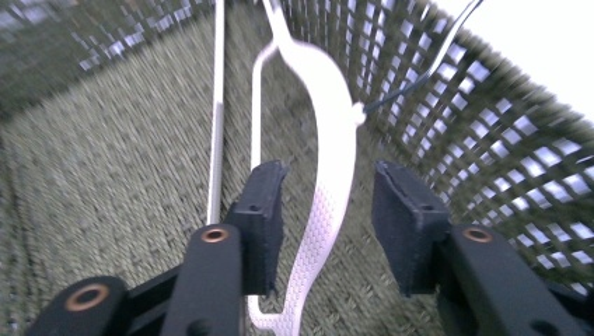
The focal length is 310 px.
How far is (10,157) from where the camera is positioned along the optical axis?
24.6cm

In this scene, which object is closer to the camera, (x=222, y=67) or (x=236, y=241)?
(x=236, y=241)

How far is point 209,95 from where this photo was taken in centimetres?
25.3

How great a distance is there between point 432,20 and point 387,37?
0.03 metres

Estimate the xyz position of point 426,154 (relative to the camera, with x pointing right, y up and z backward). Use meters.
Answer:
(0.079, 0.008, -0.185)

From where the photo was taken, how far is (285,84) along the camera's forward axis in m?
0.25

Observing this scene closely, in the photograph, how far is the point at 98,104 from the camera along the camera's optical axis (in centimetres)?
26.0

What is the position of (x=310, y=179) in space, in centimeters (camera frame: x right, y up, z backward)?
(0.9, -0.8, -21.7)

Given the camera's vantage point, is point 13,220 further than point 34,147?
No

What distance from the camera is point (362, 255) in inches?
7.69

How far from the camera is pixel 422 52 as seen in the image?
13.9 cm

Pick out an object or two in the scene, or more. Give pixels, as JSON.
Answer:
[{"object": "white hanger", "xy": [334, 140]}]

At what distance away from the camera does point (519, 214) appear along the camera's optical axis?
14.6 centimetres

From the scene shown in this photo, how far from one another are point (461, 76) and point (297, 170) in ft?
0.41

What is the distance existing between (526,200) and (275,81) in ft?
0.62

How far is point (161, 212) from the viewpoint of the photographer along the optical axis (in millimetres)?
217

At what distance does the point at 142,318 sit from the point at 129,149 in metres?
0.21

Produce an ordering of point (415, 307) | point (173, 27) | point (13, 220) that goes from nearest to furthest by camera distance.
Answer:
point (415, 307) → point (13, 220) → point (173, 27)
